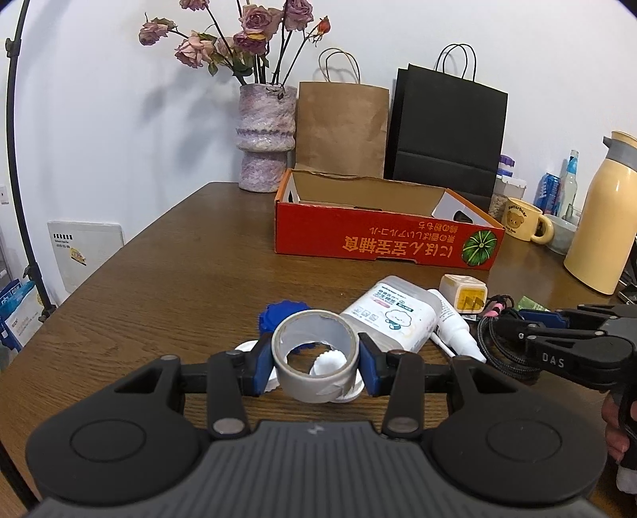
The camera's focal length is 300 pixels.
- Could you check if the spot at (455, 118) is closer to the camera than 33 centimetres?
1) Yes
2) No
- 2) No
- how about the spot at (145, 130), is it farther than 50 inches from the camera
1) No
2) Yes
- 1) No
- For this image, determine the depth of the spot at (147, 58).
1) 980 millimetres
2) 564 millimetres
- 2) 564 millimetres
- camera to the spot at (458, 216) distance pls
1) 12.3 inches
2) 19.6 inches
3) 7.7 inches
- 2) 19.6 inches
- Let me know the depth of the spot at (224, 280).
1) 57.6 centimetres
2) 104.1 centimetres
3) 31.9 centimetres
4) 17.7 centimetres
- 3) 31.9 centimetres
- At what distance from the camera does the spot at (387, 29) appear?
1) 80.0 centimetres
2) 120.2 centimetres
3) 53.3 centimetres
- 3) 53.3 centimetres
